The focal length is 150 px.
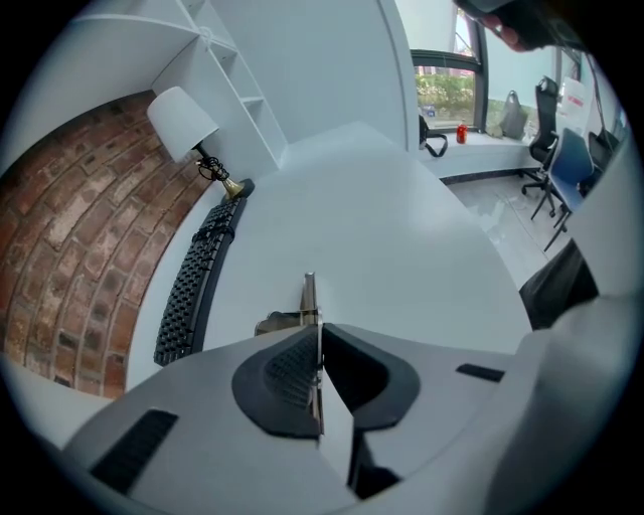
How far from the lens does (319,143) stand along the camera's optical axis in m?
0.517

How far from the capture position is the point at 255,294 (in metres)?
0.215

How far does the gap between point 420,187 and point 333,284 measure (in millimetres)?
229

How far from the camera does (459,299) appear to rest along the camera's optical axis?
0.126 metres

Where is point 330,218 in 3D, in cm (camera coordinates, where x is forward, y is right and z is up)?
(25.4, 1.6, 6.0)

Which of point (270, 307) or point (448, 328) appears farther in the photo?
point (270, 307)

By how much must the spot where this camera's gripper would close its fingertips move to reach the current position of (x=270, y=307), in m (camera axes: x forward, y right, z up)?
(0.085, -0.078, -0.020)

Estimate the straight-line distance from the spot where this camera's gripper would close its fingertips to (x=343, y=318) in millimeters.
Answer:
55

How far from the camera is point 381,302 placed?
15.6cm

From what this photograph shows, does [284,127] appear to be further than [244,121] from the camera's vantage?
Yes

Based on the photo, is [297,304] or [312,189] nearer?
[297,304]

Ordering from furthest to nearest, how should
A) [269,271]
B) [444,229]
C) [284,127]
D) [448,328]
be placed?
[284,127] → [269,271] → [444,229] → [448,328]

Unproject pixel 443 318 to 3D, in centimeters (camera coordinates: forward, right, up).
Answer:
(12.4, 12.4, -6.6)

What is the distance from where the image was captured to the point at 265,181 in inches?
17.65

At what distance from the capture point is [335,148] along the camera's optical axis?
0.436 meters

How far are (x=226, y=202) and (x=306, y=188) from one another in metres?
0.250

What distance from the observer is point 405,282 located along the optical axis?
0.159 metres

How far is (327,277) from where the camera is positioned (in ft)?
0.637

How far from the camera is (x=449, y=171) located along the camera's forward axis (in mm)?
962

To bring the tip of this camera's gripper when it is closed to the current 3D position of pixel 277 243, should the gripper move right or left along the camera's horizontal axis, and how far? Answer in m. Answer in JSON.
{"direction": "left", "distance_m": 0.086}

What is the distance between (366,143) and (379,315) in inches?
19.05

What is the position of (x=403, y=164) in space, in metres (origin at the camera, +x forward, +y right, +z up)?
(0.281, 0.179, 0.198)

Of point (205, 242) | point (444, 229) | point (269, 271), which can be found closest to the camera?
point (444, 229)

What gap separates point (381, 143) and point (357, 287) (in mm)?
437

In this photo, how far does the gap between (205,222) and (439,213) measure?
1.747 feet

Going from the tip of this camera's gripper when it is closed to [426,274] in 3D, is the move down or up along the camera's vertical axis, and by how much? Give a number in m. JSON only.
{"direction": "up", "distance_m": 0.030}

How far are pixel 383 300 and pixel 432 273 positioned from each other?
0.066 m
